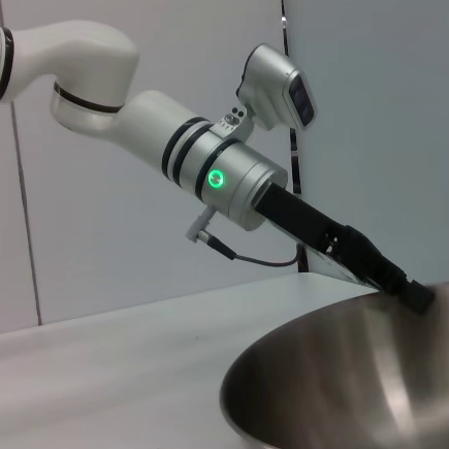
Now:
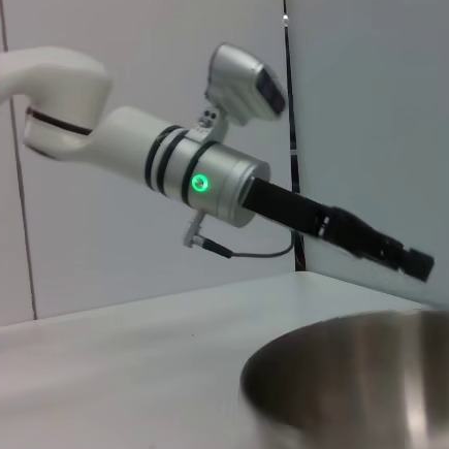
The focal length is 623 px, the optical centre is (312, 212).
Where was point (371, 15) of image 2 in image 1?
[369, 16]
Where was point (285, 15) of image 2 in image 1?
[283, 17]
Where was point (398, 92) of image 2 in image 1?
[398, 92]
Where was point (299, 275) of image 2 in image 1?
[302, 276]
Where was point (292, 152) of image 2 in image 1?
[293, 153]
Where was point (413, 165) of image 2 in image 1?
[414, 165]
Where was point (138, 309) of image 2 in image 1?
[141, 313]
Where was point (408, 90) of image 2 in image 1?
[407, 90]
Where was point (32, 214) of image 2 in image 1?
[34, 219]
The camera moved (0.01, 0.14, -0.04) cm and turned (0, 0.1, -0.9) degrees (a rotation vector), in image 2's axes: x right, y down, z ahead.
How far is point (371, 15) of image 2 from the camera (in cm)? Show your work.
Match in image 1: (369, 16)
Lens distortion: small
With the camera's turn undone = (369, 16) rotated by (0, -0.1, 0.9) degrees = (371, 17)
Parallax in y = 17 − 15 = 2 px, too small to triangulate
Depth ≈ 83.1 cm
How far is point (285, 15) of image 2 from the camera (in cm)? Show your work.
Match in image 1: (283, 17)
Lens distortion: small
With the camera's turn undone = (283, 17) rotated by (0, -0.1, 0.9) degrees = (285, 17)
Parallax in y = 17 − 15 = 2 px, too small to triangulate
Depth ≈ 100.5 cm
